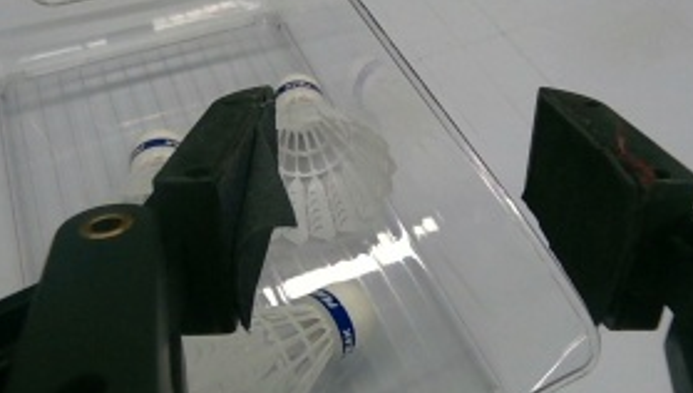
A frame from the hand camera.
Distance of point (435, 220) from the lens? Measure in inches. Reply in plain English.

Point (435, 220) lies at roughly 9.7in from the camera.

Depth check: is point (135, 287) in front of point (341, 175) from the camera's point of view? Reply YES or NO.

YES.

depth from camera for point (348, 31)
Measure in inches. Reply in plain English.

Along the camera's viewing axis, point (348, 31) is 9.1in out.

